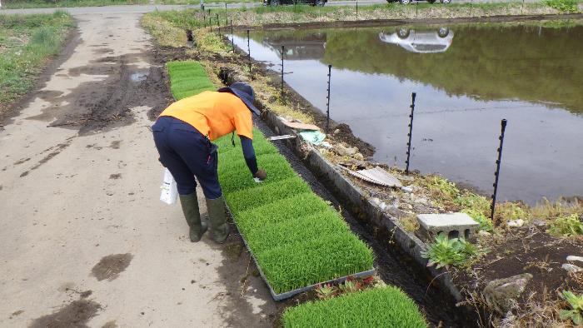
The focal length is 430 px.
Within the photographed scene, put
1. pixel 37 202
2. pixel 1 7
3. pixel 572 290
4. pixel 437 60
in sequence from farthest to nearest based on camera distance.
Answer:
pixel 1 7, pixel 437 60, pixel 37 202, pixel 572 290

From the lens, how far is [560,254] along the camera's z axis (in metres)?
3.95

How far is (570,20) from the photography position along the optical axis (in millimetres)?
27781

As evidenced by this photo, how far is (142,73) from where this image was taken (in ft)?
43.6

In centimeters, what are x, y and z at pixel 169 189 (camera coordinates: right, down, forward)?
(-135, 28, 471)

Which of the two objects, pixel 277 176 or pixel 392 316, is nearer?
pixel 392 316

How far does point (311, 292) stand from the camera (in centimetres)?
403

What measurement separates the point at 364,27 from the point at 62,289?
80.3 feet

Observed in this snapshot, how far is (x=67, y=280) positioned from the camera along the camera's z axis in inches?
165

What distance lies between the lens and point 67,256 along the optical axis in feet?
14.9

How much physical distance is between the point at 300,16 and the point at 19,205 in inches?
941

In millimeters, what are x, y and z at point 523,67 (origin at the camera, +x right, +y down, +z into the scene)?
(7953, -3298, 14625)

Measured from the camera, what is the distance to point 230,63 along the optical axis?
14750 mm

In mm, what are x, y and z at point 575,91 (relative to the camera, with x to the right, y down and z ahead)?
(7817, -2009, 11758)

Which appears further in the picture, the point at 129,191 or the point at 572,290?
the point at 129,191

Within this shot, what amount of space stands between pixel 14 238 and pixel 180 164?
2.26 m

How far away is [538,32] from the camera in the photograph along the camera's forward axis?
22828 millimetres

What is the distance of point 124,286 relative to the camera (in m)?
4.11

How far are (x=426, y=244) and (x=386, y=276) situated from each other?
1.85ft

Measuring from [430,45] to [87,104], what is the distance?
15.0 metres

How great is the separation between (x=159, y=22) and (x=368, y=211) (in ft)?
72.7

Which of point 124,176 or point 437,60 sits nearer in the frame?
point 124,176

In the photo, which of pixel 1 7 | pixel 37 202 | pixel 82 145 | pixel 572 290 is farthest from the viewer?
pixel 1 7
